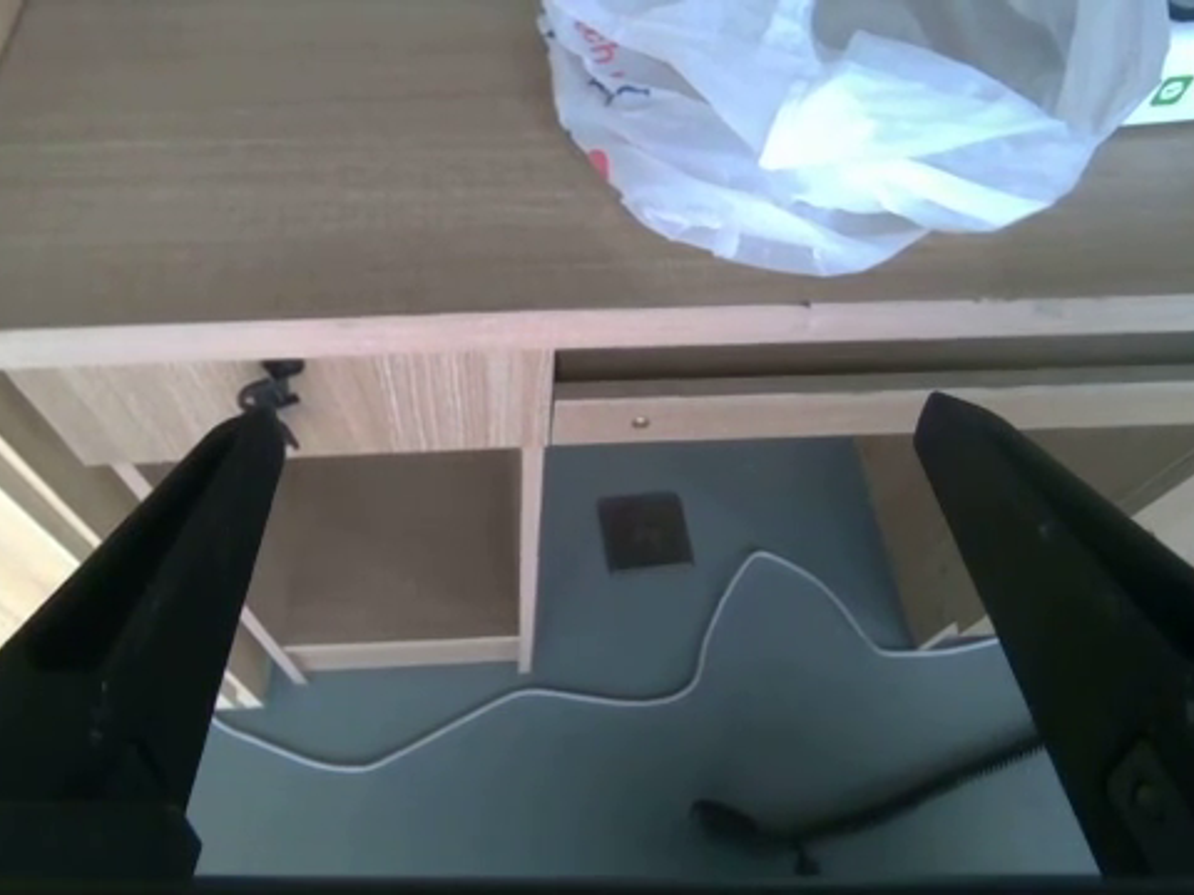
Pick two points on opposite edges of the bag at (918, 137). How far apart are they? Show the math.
Real size ≈ 23.4 cm
Edge pixels: (573, 137), (1105, 137)
Apparent size = 1105 - 573 = 532 px
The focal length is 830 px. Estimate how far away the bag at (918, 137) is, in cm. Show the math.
Distance = focal length * real size / apparent size = 830 * 23.4 / 532 = 36.5 cm
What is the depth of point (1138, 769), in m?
0.083
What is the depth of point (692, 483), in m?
1.128
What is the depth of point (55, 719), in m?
0.076
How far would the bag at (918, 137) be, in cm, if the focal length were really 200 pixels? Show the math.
Distance = focal length * real size / apparent size = 200 * 23.4 / 532 = 8.8 cm
